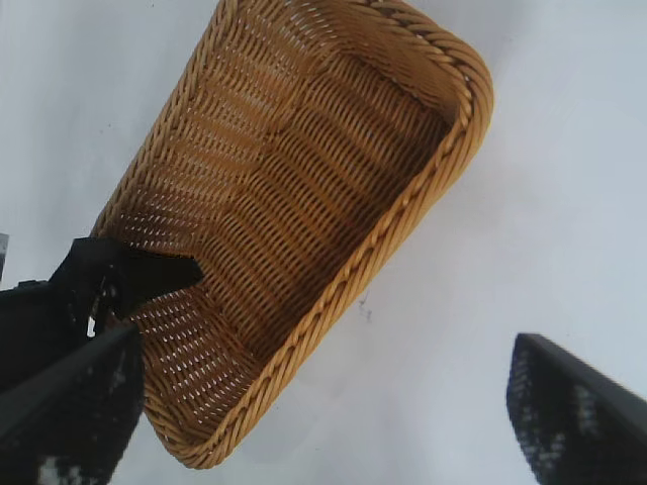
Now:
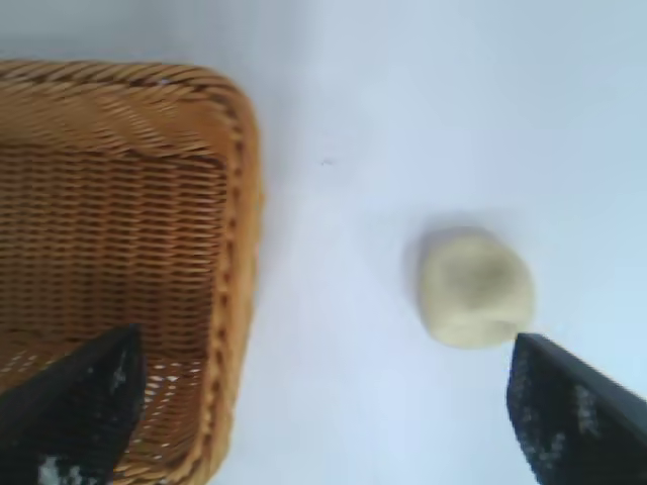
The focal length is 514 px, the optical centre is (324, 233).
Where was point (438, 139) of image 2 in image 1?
out of view
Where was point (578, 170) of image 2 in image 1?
out of view
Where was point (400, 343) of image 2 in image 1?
out of view
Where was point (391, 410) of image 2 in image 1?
out of view
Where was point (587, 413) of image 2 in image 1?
on the gripper
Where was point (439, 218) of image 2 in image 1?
out of view
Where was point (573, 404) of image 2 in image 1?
on the gripper
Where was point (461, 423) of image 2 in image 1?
out of view
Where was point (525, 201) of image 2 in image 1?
out of view
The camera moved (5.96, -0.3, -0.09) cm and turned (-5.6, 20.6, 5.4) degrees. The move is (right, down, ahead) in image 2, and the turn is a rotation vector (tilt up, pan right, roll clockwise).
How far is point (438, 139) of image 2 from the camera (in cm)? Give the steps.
In image 1: out of view, so can't triangulate
Estimated depth ≈ 28.6 cm
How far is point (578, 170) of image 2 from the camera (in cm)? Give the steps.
In image 1: out of view, so can't triangulate
Estimated depth ≈ 27.4 cm
